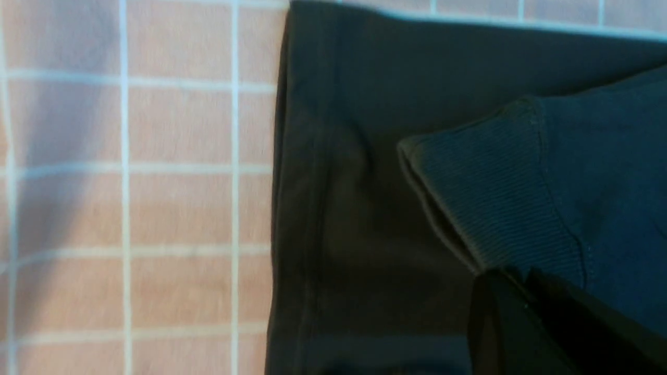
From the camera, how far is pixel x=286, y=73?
223 millimeters.

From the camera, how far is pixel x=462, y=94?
234 millimeters.

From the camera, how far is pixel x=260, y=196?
223 millimeters.

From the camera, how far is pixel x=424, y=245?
228 millimeters.

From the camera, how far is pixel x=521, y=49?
242 millimeters.

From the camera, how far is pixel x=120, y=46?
209 millimeters.

